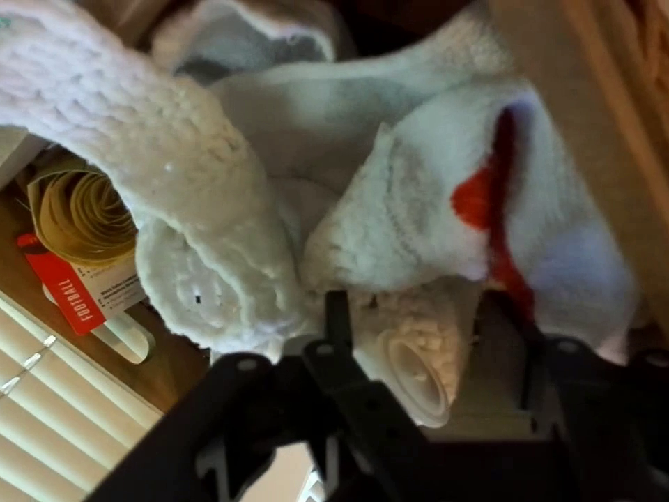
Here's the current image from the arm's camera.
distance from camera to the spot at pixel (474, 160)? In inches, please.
Around 5.1 in.

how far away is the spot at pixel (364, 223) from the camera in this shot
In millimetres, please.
Its depth is about 151 mm.

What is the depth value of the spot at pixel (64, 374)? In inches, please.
The depth is 14.3 in.

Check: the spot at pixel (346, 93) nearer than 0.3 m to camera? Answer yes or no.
Yes.

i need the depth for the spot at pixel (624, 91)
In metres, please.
0.088 m from the camera.

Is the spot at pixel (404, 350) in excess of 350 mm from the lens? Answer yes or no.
No.

